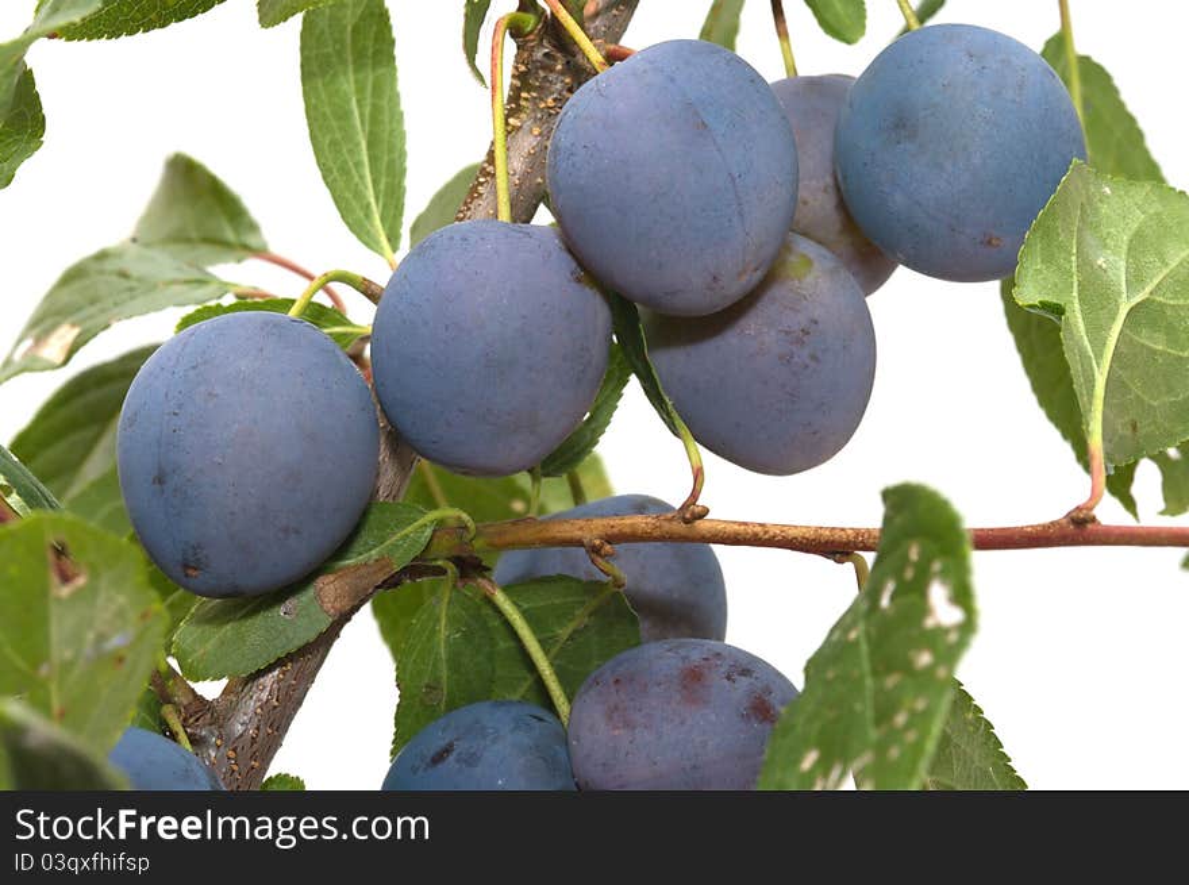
How much is the width of the blue plum at x=246, y=453?
Approx. 1.3 inches.
If you measured the plum stem at x=499, y=115 with a tape, what would you get along its longest side?
Approx. 1.1 inches.
What's the distance to the blue plum at x=246, y=453 from the camera position?
Approx. 11.1 inches.
